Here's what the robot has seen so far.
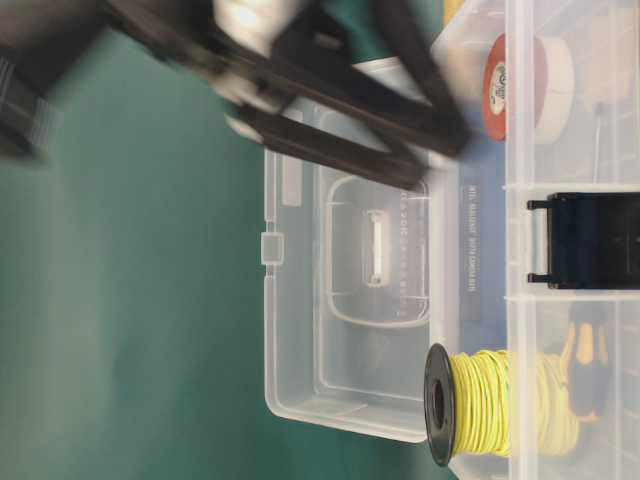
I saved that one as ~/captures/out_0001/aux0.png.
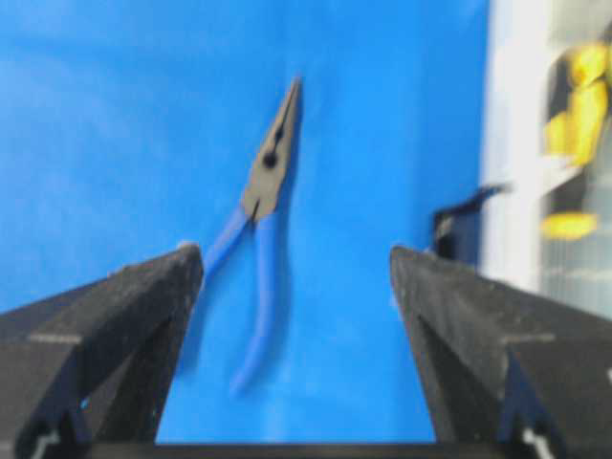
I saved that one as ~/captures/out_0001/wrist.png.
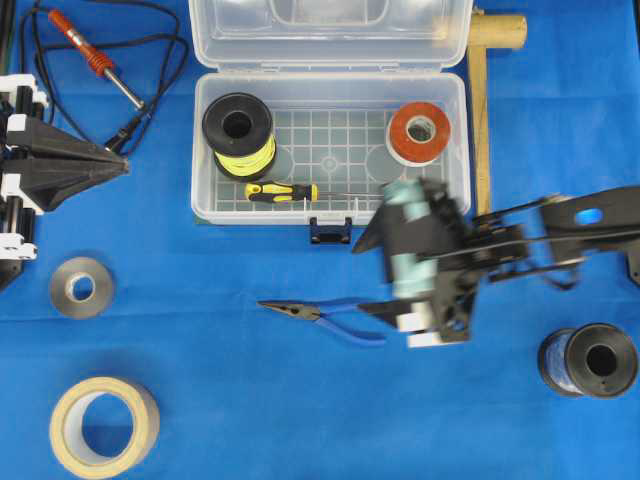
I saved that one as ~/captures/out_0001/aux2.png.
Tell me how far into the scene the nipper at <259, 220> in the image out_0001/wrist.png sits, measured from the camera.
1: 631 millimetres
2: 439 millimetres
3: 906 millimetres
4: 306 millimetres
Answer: 4
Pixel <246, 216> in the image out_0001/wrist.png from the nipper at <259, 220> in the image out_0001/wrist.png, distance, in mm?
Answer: 7 millimetres
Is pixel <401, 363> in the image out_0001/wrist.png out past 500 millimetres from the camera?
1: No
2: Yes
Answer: 1
